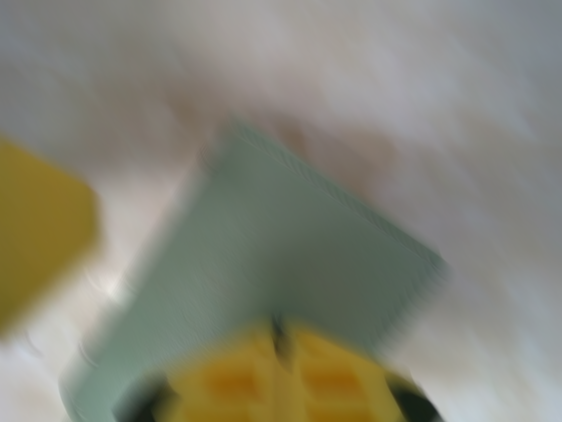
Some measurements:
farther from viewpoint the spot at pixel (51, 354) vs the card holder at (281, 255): The spot at pixel (51, 354).
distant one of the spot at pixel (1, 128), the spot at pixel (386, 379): The spot at pixel (1, 128).
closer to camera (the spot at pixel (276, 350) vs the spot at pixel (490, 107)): The spot at pixel (276, 350).
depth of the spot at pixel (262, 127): 0.112 metres.
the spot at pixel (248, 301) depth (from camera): 0.102 metres.
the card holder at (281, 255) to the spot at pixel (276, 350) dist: 0.030 metres.
